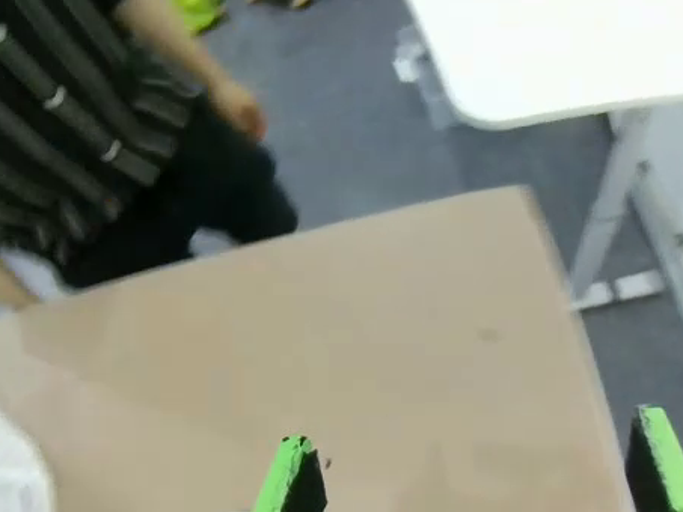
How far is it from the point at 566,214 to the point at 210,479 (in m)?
1.43

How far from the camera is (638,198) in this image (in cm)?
153.6

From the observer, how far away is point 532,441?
0.40 metres

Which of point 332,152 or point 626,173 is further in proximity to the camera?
point 332,152

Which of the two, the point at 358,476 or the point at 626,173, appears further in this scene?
the point at 626,173

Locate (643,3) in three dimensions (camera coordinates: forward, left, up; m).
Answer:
(0.649, -0.422, 0.374)

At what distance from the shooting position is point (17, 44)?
0.48 m

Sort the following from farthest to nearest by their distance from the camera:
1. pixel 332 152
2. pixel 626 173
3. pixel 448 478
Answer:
pixel 332 152 → pixel 626 173 → pixel 448 478

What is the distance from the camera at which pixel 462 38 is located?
0.65 meters

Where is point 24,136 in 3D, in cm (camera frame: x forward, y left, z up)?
(54.7, 35.9, 14.3)

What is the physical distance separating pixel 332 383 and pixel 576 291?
1062 mm

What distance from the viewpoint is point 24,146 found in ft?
1.82

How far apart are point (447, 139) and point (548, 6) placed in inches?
45.45

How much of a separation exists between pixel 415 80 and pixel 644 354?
1239 mm

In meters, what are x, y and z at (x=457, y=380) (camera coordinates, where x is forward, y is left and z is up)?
(0.441, -0.096, -0.103)

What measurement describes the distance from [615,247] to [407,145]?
758 millimetres

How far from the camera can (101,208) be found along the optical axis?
0.69 m

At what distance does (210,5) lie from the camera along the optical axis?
2238 millimetres

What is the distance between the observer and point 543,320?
0.45 m

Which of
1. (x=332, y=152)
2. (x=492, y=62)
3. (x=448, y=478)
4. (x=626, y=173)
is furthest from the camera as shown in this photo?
(x=332, y=152)

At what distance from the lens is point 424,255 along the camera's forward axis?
50.8cm

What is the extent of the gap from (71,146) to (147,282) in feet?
0.69

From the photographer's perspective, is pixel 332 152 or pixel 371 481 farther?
pixel 332 152
